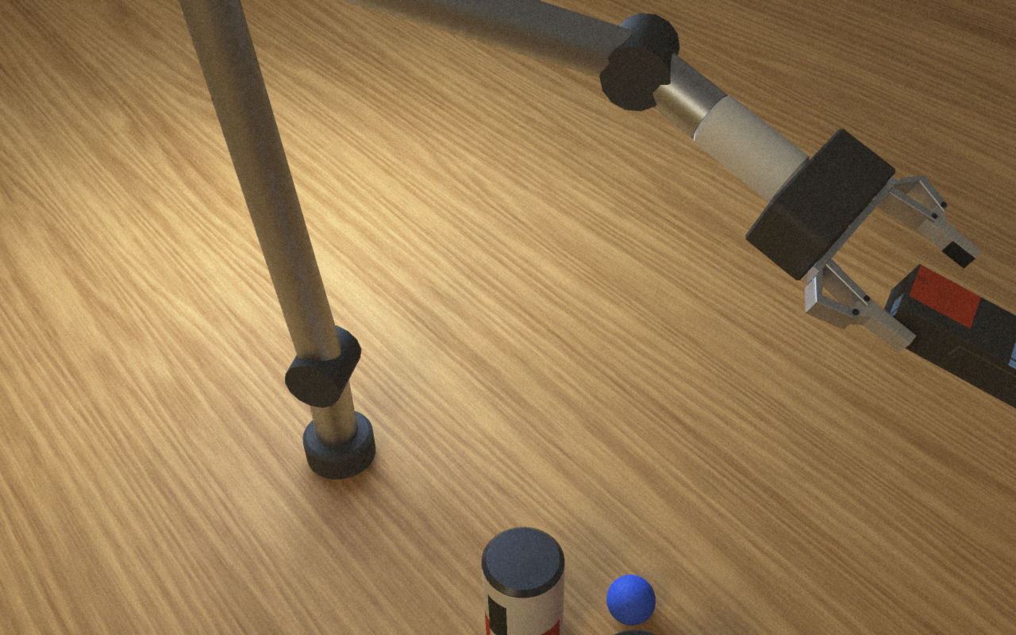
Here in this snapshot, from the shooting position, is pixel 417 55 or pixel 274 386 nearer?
pixel 274 386

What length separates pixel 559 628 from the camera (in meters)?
0.826

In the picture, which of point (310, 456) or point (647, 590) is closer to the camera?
point (647, 590)

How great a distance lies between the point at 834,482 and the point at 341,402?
1.611 feet

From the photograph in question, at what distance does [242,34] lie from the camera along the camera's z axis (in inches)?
28.35

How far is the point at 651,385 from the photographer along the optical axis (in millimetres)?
1095

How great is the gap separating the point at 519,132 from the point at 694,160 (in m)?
0.264

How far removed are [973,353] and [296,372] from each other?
56.3cm

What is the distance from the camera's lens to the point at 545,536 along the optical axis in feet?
2.632

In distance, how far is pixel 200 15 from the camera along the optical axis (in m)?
0.698

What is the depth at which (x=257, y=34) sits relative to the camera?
1754 mm

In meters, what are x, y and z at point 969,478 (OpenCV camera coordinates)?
(0.458, 0.159, 0.990)

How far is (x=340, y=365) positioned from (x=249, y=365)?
25.0cm

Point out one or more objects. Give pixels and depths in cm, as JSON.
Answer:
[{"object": "can", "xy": [523, 583], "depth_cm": 77.0}]

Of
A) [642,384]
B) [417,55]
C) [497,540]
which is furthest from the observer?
[417,55]

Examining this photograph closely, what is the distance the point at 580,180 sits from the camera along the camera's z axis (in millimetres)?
1394

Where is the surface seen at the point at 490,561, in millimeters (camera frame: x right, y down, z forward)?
(-13, 192, 785)

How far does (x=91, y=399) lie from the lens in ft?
3.598
